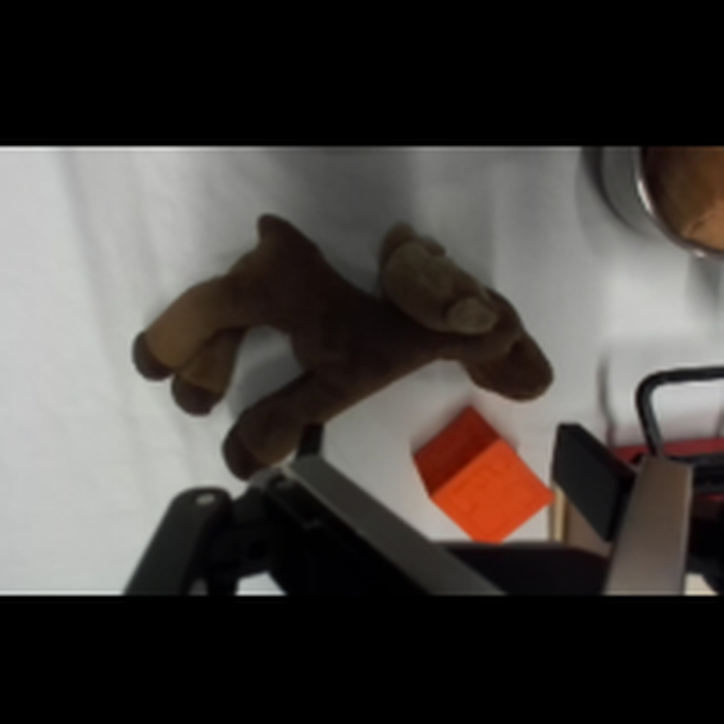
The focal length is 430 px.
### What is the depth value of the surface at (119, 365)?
Around 26.6 centimeters

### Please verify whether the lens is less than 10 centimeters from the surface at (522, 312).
No

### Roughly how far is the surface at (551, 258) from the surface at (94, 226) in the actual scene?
Around 27.3 centimeters

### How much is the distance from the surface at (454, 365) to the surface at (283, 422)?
Around 12.2 centimeters

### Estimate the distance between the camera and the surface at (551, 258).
Around 27.6 centimeters

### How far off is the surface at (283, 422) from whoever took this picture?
Around 23.2 centimeters

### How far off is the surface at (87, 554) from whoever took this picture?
Around 29.6 centimeters

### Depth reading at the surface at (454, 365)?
Around 28.8 centimeters

